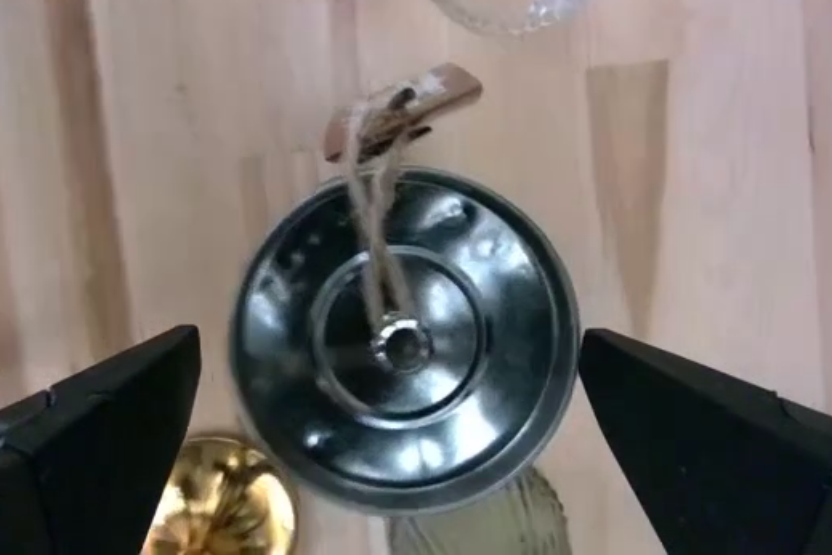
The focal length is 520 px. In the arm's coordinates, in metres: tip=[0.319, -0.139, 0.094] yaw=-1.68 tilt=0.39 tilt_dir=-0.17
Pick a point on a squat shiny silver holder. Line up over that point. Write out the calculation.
Squat shiny silver holder: at (406, 339)
Going straight down, the gripper lands at: (393, 361)
Offset right in the picture ≈ 0.002 m
Offset up in the picture ≈ 0.005 m
Picture right, in the arm's axes = (cos(yaw), sin(yaw)) = (cos(-1.68), sin(-1.68)) = (-0.109, -0.994)
Picture up, in the arm's axes = (-sin(yaw), cos(yaw)) = (0.994, -0.109)
Move = offset right × picture right + offset up × picture up = 0.002 × (-0.109, -0.994) + 0.005 × (0.994, -0.109) = (0.005, -0.003) m
Target = tip + move = (0.319, -0.139) + (0.005, -0.003) = (0.324, -0.142) m
Distance to move = √(0.005² + (-0.003)²) = 0.006 m
Lined up to begin with (within 0.02 m)? 0.006 < 0.02, so yes
